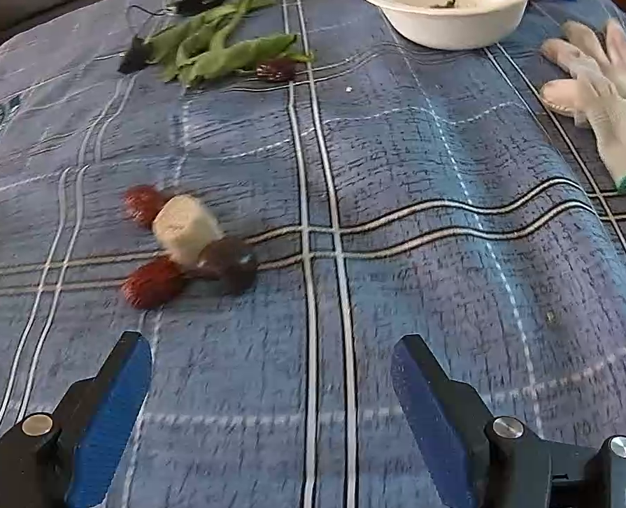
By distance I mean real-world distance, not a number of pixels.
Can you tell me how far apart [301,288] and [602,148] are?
0.18m

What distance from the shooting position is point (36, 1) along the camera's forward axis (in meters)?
1.07

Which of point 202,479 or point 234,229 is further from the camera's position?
point 234,229

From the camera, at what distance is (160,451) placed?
150 millimetres

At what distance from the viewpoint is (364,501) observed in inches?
5.14

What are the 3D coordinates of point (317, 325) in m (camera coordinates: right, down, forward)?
(0.002, 0.029, 0.176)

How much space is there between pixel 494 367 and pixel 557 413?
3.2 cm

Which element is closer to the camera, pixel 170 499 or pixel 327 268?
pixel 170 499

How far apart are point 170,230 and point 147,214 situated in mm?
39

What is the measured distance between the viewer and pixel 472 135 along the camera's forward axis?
8.89 inches

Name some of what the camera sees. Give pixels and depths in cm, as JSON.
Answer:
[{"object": "pale chunk", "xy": [186, 228], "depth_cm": 18.2}, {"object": "worktop", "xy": [417, 234], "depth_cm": 18.9}]

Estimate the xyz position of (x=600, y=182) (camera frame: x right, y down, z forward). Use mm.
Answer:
(157, -36, 193)

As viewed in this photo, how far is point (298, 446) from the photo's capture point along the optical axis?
0.479ft

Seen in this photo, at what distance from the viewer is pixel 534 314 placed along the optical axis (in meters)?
0.16

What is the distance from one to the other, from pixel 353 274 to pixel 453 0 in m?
0.27

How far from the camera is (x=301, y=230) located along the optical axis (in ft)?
0.66

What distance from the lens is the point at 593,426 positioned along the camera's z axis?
12.7 cm

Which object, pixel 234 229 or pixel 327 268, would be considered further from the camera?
pixel 234 229
